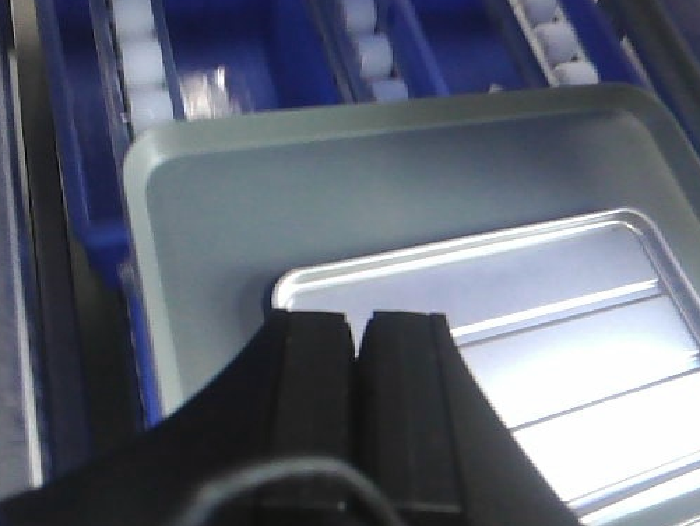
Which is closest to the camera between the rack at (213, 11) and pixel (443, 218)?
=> pixel (443, 218)
